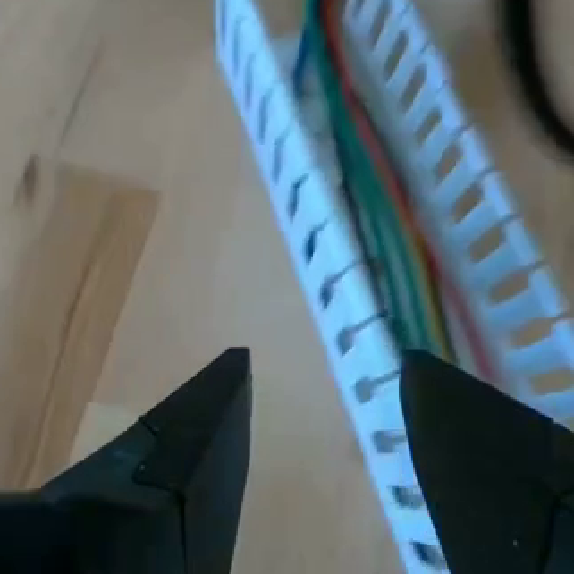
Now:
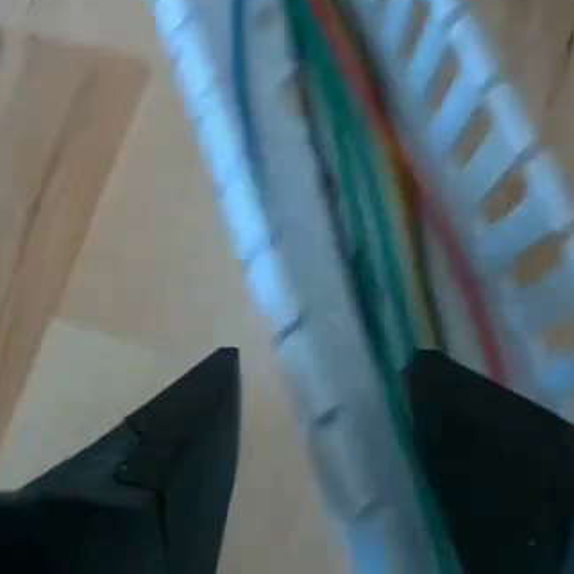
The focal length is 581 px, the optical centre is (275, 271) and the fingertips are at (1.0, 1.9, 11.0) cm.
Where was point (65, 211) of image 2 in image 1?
[96, 315]
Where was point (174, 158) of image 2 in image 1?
[183, 270]
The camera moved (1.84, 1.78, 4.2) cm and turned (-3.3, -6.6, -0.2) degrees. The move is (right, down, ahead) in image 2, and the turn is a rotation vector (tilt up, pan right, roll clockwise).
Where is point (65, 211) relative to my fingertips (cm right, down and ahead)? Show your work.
Same point in image 1: (96, 315)
Lens distortion: small
With the camera's turn undone = (96, 315) rotated by (3.3, 6.6, 0.2) degrees = (167, 280)
Disparity in x = 167 − 65 = 102 px
Pixels from centre = 167 − 275 = -108 px
Depth = (focal length × move right − pixels from centre × move ahead) / disparity = (581 × 1.84 − (-108) × 4.2) / 102 = (1069.04 − (-453.6)) / 102 = 1522.64 / 102 = 14.9 cm
Right of the camera = (x − centre x) × depth / focal length = (65 − 275) × 14.9 / 581 = -5.4 cm
Down from the camera = (y − centre y) × depth / focal length = (211 − 271) × 14.9 / 581 = -1.5 cm
From the fingertips = (right, down, depth) − fingertips = (-5.4, -1.5, 14.9) − (1.0, 1.9, 11.0) = (-6.4, -3.4, 3.9) cm
Would closing now pinch that exact spot? no
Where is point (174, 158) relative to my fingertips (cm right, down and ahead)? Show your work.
Same point in image 1: (183, 270)
Lens distortion: small
With the camera's turn undone = (183, 270) rotated by (3.3, 6.6, 0.2) degrees = (251, 236)
Disparity in y = 236 − 158 = 78 px
Pixels from centre = 236 − 271 = -35 px
Depth = (focal length × move down − pixels from centre × move ahead) / disparity = (581 × 1.78 − (-35) × 4.2) / 78 = (1034.18 − (-147)) / 78 = 1181.18 / 78 = 15.1 cm
Right of the camera = (x − centre x) × depth / focal length = (174 − 275) × 15.1 / 581 = -2.6 cm
Down from the camera = (y − centre y) × depth / focal length = (158 − 271) × 15.1 / 581 = -2.9 cm
From the fingertips = (right, down, depth) − fingertips = (-2.6, -2.9, 15.1) − (1.0, 1.9, 11.0) = (-3.6, -4.8, 4.1) cm
Would closing now pinch that exact spot? no
